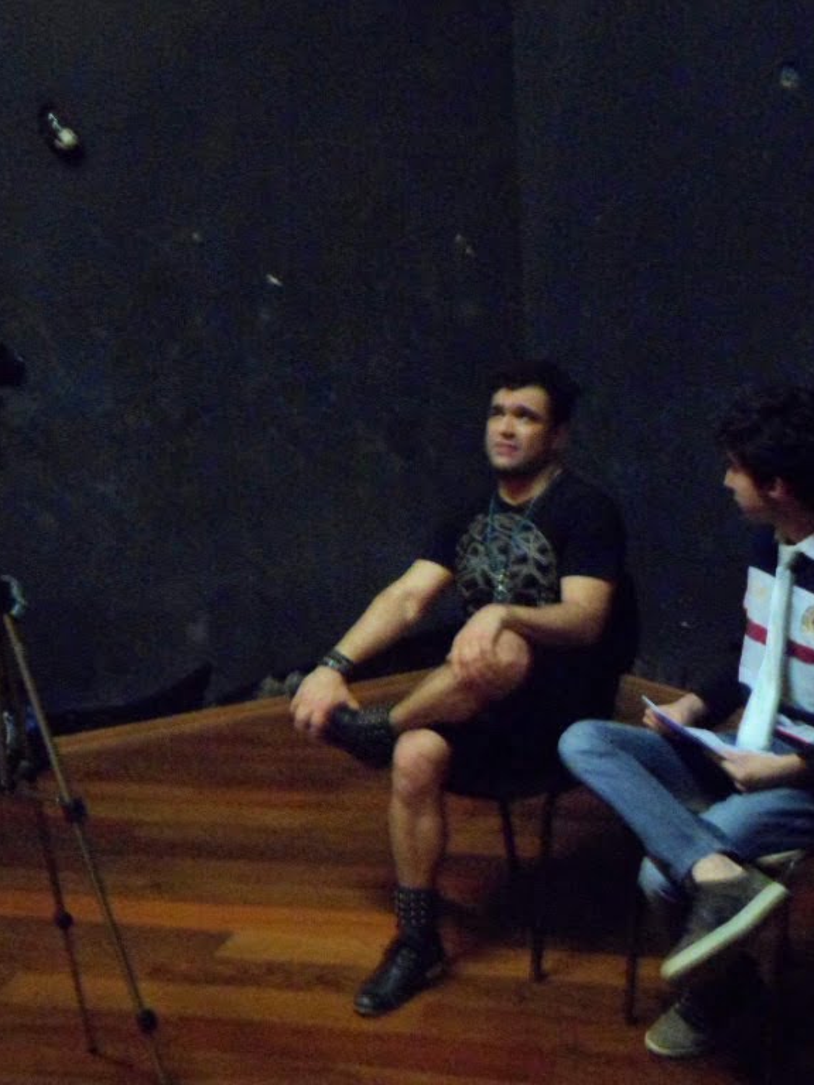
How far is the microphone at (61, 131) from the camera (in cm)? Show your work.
Opposite edges: (39, 111), (83, 157)
Physical size parallel to the image plane ≈ 20.4 cm
Size in the image = √((83 − 39)² + (157 − 111)²) = 64 px
Focal length ≈ 1500 px
Depth = focal length × physical size / size in the image = 1500 × 20.4 / 64 = 478.1 cm
